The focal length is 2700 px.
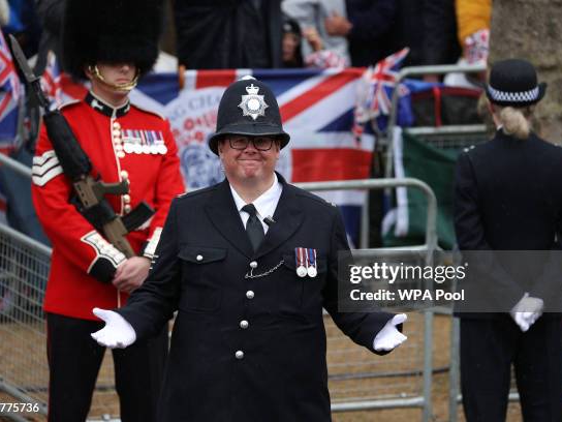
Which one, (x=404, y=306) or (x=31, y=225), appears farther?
(x=31, y=225)

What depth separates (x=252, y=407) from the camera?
9984mm

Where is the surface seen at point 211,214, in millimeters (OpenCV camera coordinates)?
(-264, 14, 10227)

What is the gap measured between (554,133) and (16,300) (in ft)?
11.5

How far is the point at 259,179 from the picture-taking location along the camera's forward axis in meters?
10.2

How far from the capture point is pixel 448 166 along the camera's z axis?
817 inches

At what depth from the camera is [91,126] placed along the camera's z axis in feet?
42.0

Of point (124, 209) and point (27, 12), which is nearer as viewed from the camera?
point (124, 209)

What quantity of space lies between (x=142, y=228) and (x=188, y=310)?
8.42ft

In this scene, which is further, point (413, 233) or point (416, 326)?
point (413, 233)

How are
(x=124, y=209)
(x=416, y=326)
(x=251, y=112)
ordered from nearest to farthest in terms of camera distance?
(x=251, y=112), (x=124, y=209), (x=416, y=326)

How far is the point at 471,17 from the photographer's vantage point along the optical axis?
21.6 m

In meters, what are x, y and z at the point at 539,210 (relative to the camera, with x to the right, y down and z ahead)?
(1.22, 0.00, 12.79)

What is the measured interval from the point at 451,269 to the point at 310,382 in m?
4.48

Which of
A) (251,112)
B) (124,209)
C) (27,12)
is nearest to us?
(251,112)

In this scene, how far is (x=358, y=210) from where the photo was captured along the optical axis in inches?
807

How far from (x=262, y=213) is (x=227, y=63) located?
35.1 feet

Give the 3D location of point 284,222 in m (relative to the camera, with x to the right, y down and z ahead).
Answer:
(0.01, 0.04, 10.19)

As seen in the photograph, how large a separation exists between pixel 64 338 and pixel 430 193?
3225 millimetres

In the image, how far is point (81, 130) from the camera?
41.8ft

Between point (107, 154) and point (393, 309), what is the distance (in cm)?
211

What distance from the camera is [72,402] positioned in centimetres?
1243

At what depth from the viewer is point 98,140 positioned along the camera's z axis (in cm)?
1277
